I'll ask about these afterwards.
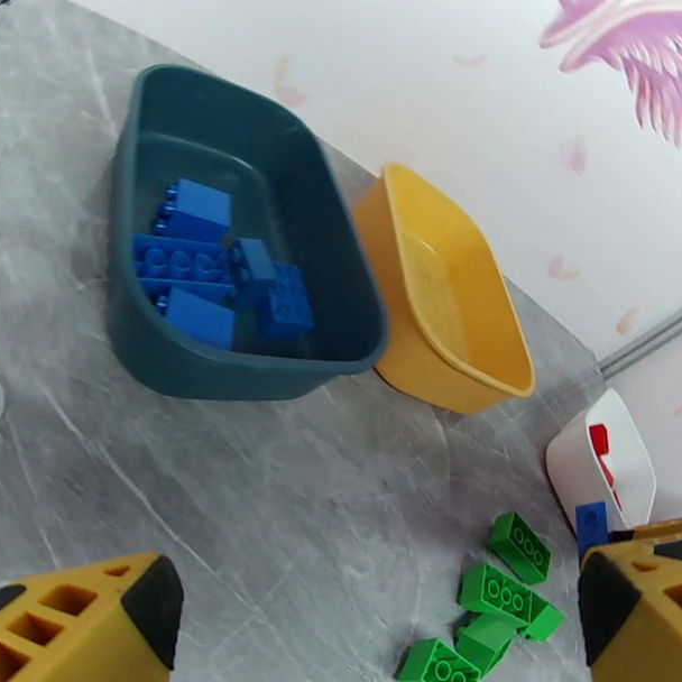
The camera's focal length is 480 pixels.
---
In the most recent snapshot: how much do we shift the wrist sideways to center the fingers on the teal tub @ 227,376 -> For the teal tub @ 227,376: 7.2cm to the left.
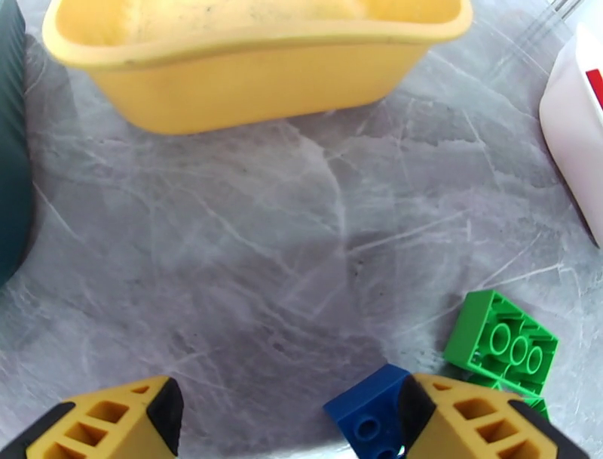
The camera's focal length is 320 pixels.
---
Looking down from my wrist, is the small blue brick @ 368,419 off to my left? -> No
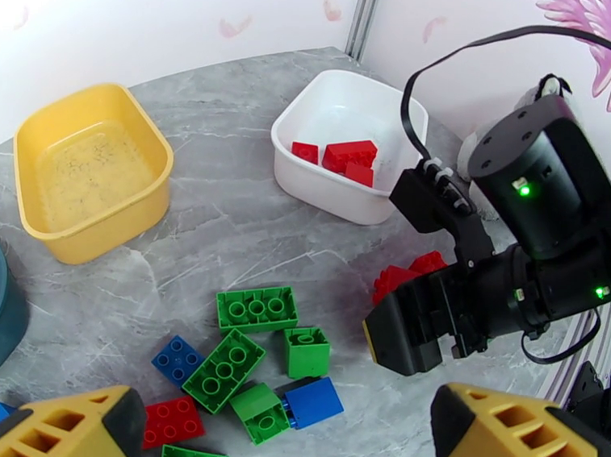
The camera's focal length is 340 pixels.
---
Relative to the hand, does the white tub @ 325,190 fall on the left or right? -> Right!
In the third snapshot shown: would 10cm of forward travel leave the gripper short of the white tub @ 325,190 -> Yes
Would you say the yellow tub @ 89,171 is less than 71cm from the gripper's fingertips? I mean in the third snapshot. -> Yes
